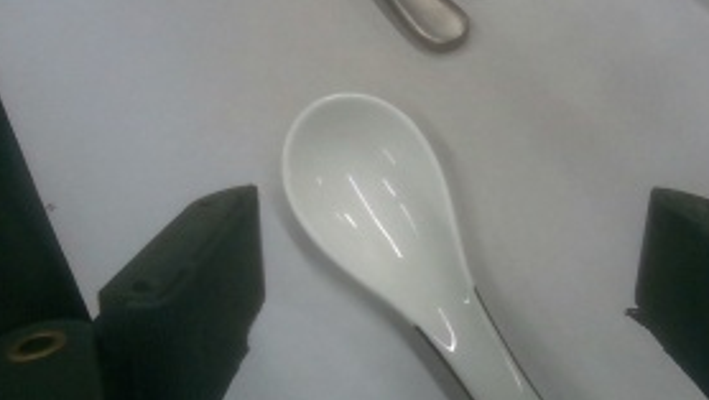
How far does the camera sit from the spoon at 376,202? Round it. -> Around 16 cm.
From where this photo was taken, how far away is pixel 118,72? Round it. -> About 20 cm from the camera.
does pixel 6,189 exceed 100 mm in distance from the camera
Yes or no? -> yes
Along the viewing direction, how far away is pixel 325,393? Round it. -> The depth is 15 cm.
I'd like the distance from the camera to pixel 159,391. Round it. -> Pixel 159,391 sits about 7 cm away.
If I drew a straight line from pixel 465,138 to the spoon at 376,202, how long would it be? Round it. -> roughly 4 cm
